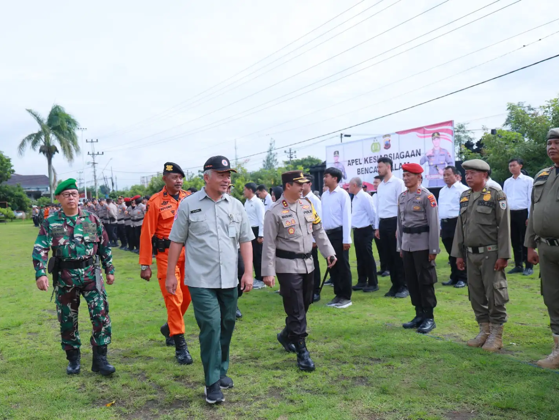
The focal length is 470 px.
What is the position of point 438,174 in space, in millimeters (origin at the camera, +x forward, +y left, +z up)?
(15088, -5145, 1136)

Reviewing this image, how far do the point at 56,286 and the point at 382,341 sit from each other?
3.53 metres

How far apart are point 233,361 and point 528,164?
44.6 feet

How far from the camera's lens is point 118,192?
69.2 metres

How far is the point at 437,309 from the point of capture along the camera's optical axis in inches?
264

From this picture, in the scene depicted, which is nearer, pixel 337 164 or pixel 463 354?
pixel 463 354

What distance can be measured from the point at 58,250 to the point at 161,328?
66.3 inches

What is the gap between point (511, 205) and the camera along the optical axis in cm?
913

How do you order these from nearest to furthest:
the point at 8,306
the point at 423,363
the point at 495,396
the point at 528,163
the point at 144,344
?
the point at 495,396 < the point at 423,363 < the point at 144,344 < the point at 8,306 < the point at 528,163

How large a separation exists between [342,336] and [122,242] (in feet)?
50.9

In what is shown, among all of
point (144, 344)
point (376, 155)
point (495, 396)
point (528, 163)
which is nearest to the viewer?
point (495, 396)

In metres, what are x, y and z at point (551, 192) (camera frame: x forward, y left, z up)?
(4.35, -2.53, 0.17)

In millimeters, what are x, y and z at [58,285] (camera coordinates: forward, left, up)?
(4596, 2182, -749)

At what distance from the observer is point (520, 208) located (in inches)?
357

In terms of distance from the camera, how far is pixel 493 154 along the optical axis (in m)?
16.5

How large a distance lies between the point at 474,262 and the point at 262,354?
252 centimetres

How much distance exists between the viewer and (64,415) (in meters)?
3.76

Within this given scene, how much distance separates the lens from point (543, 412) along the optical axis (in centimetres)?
343

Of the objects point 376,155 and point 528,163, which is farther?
point 376,155

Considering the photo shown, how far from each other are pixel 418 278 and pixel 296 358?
1.91 metres

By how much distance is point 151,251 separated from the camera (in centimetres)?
518

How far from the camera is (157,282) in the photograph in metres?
10.1
